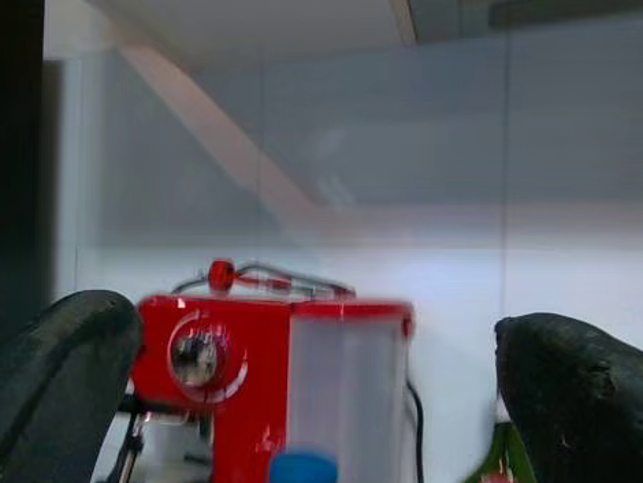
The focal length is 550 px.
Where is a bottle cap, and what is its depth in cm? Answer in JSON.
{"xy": [304, 476], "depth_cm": 22.9}
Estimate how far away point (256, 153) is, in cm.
68.2
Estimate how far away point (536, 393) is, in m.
0.09
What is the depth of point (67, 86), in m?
0.80
